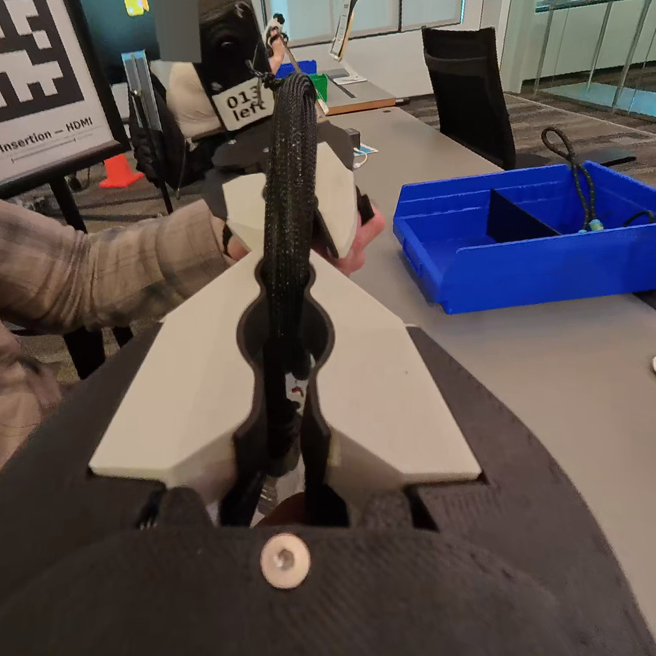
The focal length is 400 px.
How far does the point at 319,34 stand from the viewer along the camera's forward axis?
14.131ft

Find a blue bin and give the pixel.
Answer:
(530, 238)

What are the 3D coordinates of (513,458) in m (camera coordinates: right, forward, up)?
(0.030, 0.073, -0.021)

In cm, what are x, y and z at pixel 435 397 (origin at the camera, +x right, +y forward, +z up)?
(2.0, 8.1, -1.2)

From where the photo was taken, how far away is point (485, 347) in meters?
0.478

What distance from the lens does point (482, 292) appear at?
1.657 feet

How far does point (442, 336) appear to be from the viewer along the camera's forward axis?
497mm

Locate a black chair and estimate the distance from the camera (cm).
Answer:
(468, 93), 121.7 cm

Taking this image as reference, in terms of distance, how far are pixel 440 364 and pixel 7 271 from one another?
16.64 inches

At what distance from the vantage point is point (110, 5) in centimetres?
268.5

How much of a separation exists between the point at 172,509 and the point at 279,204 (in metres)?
0.079

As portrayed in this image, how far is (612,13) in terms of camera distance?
4237 mm

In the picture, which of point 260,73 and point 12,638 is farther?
point 260,73

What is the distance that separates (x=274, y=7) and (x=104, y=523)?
5.442m

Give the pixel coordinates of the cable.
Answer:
[289, 140]

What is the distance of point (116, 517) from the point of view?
0.189ft

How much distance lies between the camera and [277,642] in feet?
0.154

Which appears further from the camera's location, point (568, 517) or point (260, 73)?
point (260, 73)
